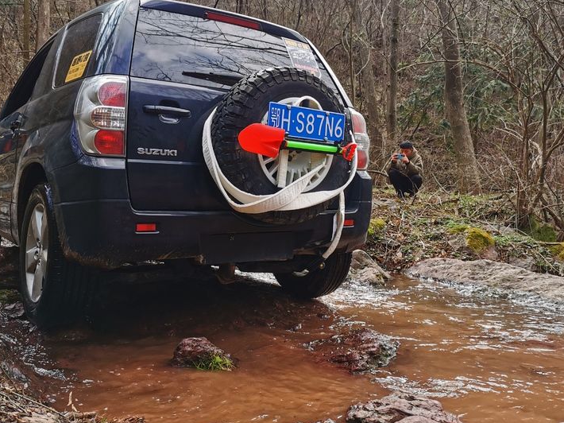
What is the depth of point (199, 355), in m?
2.746
